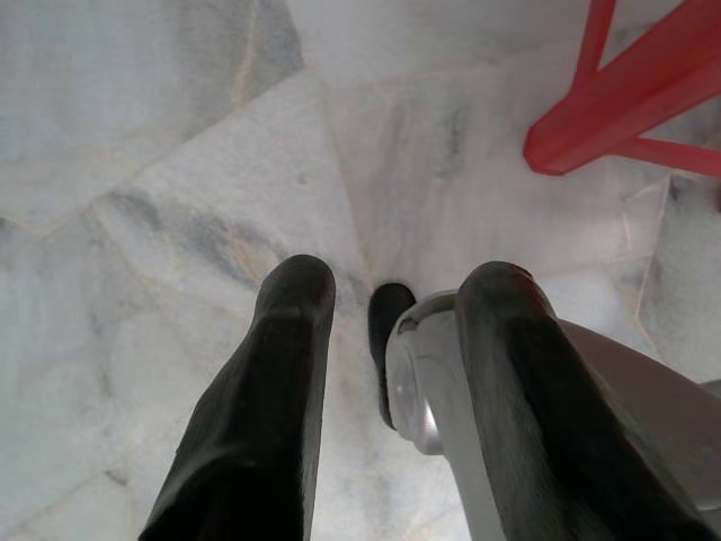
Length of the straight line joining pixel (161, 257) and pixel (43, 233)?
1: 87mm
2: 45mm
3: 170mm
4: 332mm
3
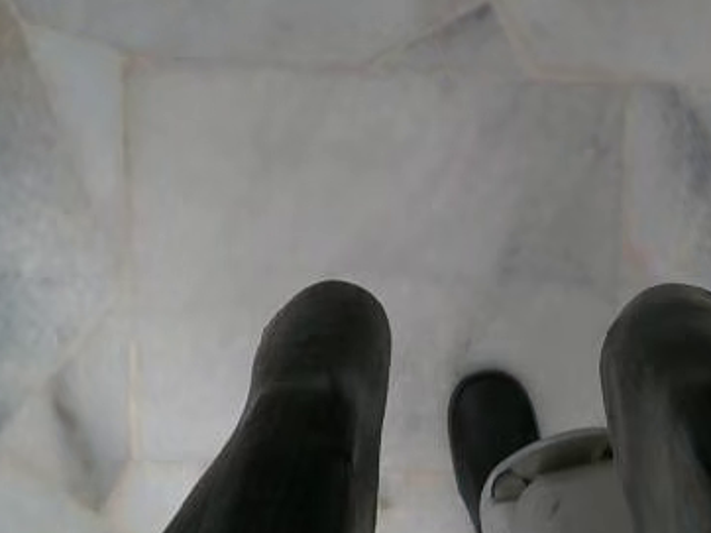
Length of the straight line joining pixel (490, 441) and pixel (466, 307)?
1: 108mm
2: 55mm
1
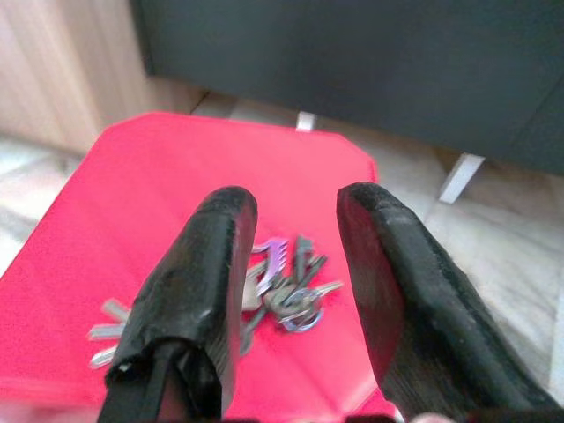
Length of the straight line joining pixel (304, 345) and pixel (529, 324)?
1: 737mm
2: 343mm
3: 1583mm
1
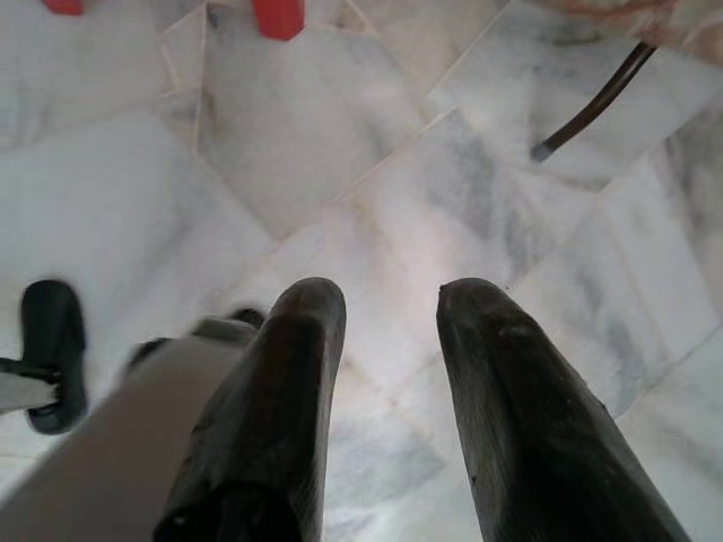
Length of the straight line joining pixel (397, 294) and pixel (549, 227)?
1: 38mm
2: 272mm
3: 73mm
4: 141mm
2
